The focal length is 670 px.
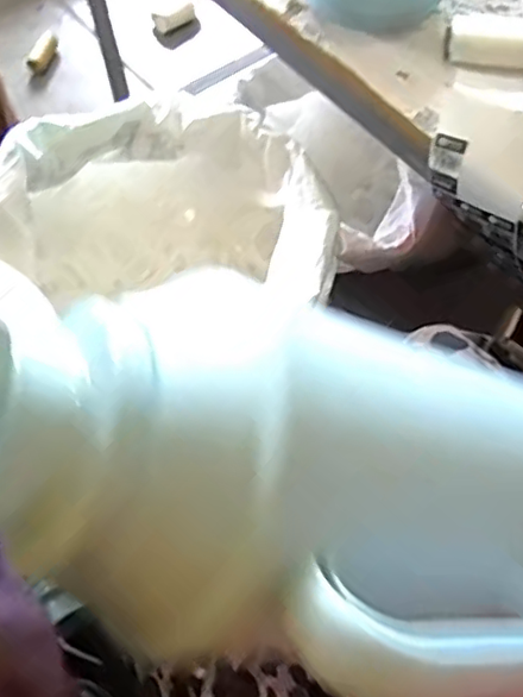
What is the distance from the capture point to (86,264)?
74.2cm

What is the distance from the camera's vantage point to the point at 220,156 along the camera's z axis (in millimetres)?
755

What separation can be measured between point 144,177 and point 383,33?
31.6 cm

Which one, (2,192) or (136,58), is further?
(136,58)

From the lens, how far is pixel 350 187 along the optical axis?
121.6 centimetres

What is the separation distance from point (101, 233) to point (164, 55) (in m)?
1.016

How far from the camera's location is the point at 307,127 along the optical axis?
45.10 inches

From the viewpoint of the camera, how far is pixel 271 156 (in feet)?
2.406

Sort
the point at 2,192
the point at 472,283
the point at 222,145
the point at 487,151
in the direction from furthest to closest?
the point at 472,283 > the point at 222,145 > the point at 2,192 > the point at 487,151

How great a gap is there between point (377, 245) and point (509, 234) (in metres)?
0.364

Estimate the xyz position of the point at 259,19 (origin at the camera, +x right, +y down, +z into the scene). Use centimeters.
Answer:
(-0.2, -35.9, 72.9)

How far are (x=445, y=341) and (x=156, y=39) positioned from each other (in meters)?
1.366

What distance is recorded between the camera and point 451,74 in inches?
25.96

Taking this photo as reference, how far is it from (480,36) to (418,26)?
0.074 metres

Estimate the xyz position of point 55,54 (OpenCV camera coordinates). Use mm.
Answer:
(-479, -685, 1573)

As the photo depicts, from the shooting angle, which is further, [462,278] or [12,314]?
[462,278]

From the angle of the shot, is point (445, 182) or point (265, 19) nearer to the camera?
point (445, 182)

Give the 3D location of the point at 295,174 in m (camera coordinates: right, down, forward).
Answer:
(0.037, -0.188, 0.723)

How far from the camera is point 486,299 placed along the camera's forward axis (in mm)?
1132

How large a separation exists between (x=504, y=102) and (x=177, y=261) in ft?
1.248

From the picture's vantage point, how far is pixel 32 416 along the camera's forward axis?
0.211m

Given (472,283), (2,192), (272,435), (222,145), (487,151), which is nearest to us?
(272,435)

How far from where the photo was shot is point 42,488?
212 mm
